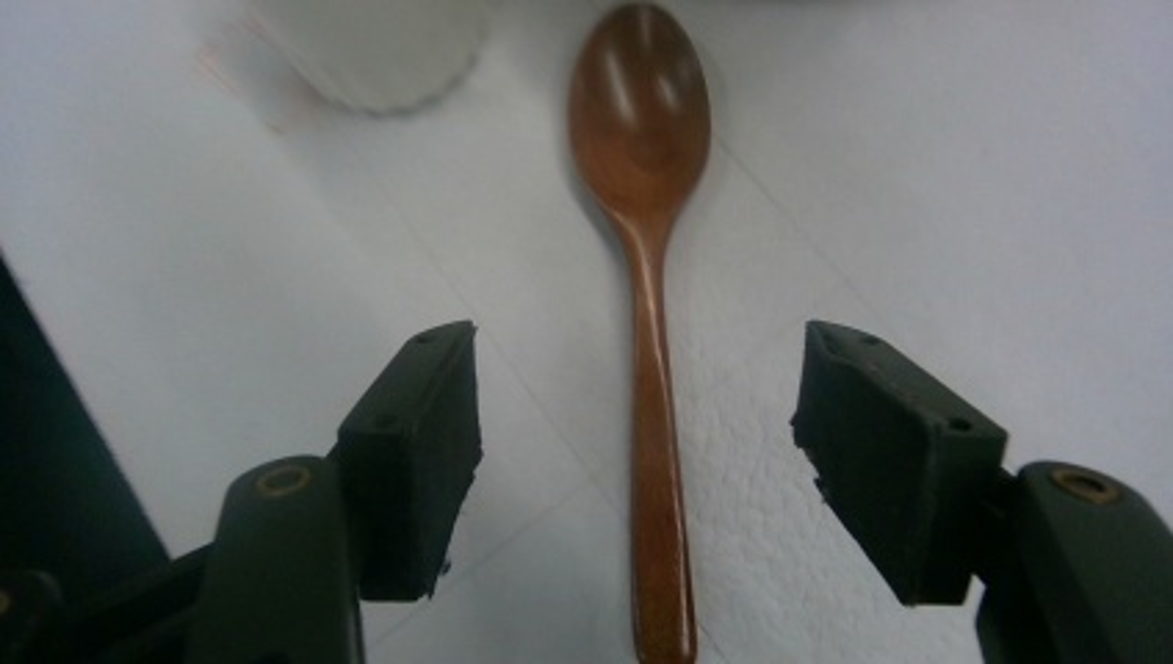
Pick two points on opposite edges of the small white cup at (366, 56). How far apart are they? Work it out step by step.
Real size ~ 5.3 cm
Endpoints: (289, 56), (474, 56)
Size in the image = 474 - 289 = 185 px
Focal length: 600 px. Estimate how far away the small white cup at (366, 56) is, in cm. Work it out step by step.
Depth = focal length * real size / size in the image = 600 * 5.3 / 185 = 17.2 cm
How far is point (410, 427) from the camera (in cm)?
7.0
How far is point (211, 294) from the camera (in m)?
0.183
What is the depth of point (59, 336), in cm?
18.2
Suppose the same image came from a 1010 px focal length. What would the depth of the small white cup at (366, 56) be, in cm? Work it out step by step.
Depth = focal length * real size / size in the image = 1010 * 5.3 / 185 = 28.9 cm
